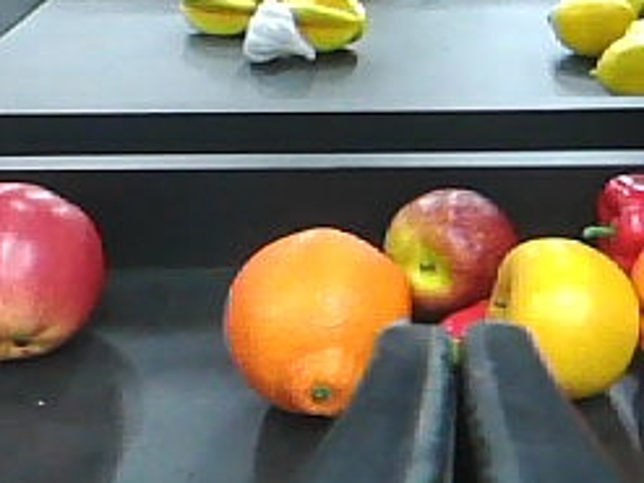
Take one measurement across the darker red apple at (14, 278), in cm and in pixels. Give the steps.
Real size ~ 9.4 cm
Endpoints: (14, 184), (14, 358)
Apparent size = 358 - 184 = 174 px
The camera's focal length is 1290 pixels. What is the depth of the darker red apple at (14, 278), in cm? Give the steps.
Distance = focal length * real size / apparent size = 1290 * 9.4 / 174 = 69.7 cm
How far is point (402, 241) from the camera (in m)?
0.737
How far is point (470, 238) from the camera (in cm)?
72.9
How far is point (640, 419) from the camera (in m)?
0.655
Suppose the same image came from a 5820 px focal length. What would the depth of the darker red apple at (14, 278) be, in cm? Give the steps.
Distance = focal length * real size / apparent size = 5820 * 9.4 / 174 = 314.4 cm
